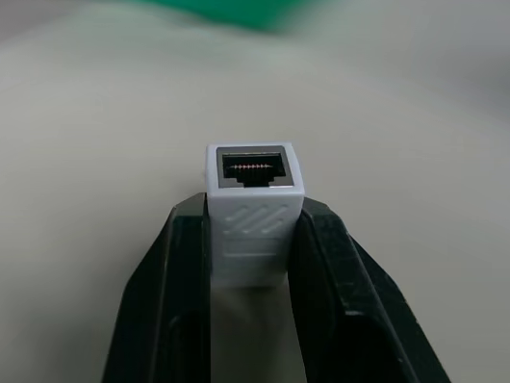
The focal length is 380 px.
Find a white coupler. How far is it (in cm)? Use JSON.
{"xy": [254, 191], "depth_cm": 7.8}
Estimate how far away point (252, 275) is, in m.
0.091
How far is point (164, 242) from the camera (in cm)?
7.2
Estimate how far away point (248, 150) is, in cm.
8.5
